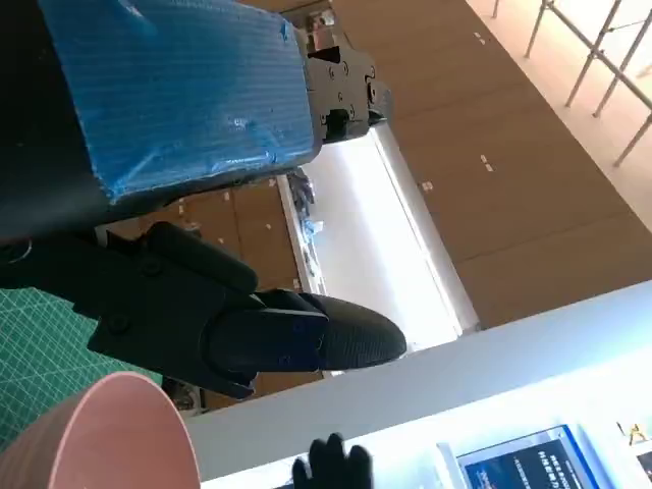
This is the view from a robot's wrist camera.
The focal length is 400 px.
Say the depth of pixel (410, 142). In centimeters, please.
226
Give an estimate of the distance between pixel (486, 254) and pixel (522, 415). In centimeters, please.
99
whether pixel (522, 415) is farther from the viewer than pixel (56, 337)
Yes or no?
yes
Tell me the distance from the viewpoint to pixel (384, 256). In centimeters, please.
215
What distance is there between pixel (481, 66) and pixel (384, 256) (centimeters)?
133
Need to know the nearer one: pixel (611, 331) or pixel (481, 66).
pixel (611, 331)
